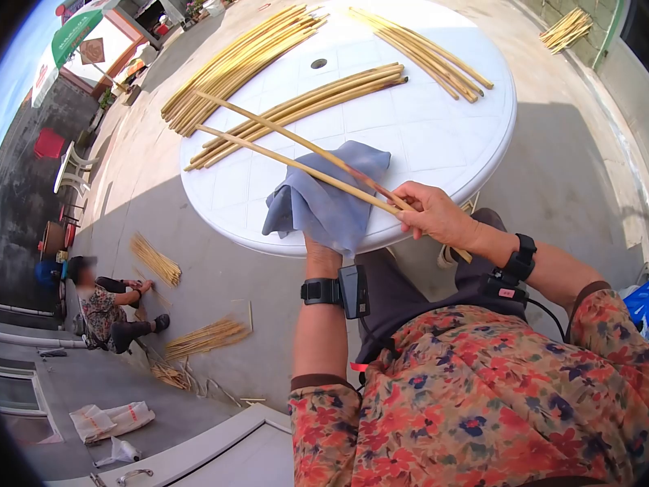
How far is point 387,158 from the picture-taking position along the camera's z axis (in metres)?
0.36

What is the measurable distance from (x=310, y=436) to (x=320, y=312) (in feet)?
0.54

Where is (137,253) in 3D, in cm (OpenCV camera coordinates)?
(-164.6, 8.8, 173.8)

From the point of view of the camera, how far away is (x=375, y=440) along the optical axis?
0.603 ft

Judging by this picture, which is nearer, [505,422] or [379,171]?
[505,422]

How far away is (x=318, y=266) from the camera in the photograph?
357 millimetres

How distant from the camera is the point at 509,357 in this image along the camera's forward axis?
181 millimetres

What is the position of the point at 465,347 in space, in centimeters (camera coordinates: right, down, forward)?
(16.8, 12.7, 24.7)

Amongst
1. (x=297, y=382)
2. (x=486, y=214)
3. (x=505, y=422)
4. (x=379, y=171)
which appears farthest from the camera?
(x=486, y=214)

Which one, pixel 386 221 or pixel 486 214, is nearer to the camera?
pixel 386 221

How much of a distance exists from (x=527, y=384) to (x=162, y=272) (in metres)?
1.97

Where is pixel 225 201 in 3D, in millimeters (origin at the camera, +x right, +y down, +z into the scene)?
(-209, -88, 493)

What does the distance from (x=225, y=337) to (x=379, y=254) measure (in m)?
1.07

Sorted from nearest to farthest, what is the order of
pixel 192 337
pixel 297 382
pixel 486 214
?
1. pixel 297 382
2. pixel 486 214
3. pixel 192 337

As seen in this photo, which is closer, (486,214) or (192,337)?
(486,214)

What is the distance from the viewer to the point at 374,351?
472 millimetres

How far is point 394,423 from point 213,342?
1.41 m

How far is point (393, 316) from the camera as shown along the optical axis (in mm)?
523

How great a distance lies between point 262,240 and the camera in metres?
0.45

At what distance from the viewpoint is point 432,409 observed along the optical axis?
17.7cm

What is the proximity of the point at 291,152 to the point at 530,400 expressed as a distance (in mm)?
514

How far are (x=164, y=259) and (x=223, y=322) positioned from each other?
737 millimetres

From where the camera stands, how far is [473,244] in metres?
0.26
